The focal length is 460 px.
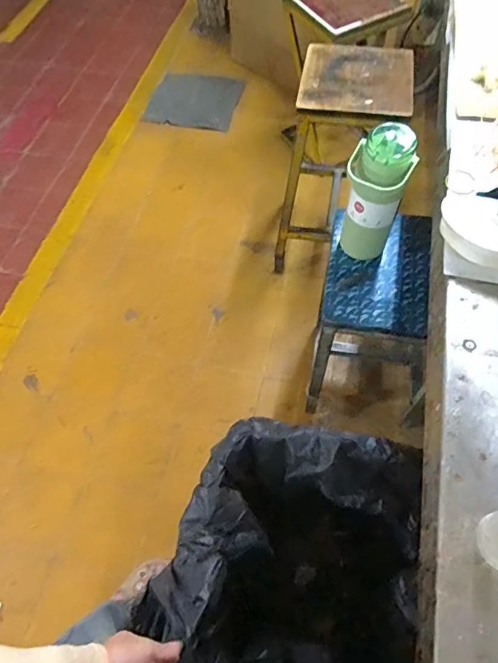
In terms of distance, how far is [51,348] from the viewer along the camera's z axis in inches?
58.37

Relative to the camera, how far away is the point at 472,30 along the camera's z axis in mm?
825

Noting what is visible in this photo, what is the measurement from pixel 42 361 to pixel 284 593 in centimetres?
99.5

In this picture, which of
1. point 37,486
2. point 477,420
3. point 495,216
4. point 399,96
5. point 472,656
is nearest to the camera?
point 472,656

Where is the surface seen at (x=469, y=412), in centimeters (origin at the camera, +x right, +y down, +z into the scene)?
(24.0, 8.8, 49.5)

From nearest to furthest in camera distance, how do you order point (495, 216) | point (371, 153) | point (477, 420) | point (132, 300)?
1. point (477, 420)
2. point (495, 216)
3. point (371, 153)
4. point (132, 300)

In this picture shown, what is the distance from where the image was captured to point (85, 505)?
1232 mm

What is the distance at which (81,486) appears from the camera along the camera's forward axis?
4.129 ft

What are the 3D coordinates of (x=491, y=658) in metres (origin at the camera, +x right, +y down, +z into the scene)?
(0.205, 0.277, 0.385)

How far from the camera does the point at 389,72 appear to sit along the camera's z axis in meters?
1.088

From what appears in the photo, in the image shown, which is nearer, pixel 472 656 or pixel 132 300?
pixel 472 656

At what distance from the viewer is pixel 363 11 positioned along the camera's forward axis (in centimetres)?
144.2

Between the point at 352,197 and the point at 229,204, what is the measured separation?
0.987 meters

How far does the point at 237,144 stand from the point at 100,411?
1.238 meters

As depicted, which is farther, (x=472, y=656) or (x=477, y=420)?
(x=477, y=420)

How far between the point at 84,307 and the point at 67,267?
180 mm

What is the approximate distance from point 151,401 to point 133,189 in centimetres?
91.9

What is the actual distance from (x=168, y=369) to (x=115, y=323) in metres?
0.266

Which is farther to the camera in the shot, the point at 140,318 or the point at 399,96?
the point at 140,318

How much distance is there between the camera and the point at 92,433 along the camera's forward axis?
4.360ft

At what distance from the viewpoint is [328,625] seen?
37.97 inches

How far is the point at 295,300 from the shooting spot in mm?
1524

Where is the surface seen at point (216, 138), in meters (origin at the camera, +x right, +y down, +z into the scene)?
(-0.142, -0.830, 1.957)
